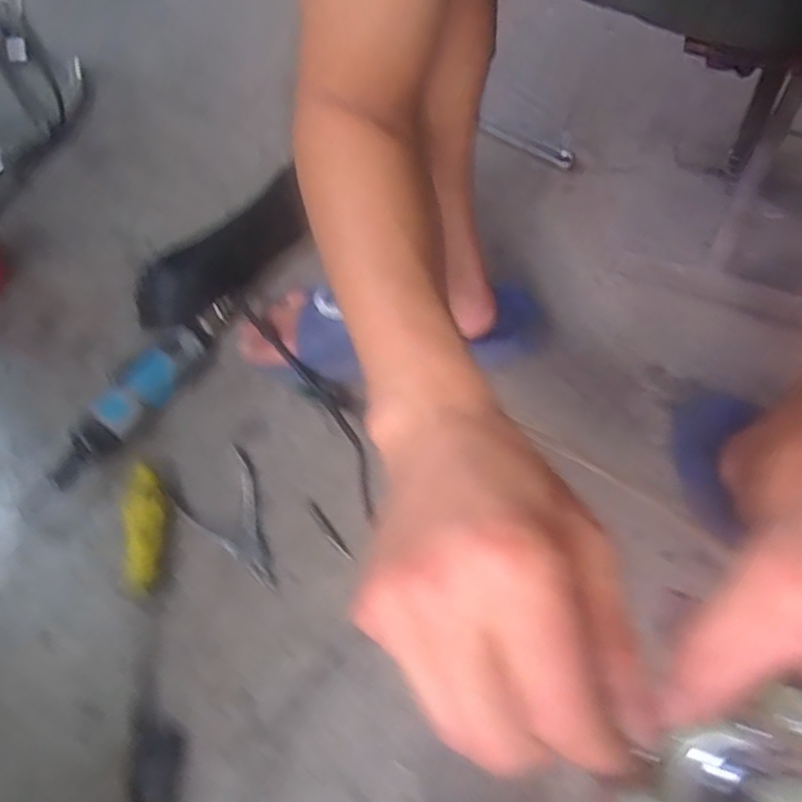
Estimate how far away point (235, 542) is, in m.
0.50
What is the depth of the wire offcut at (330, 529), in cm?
49.8
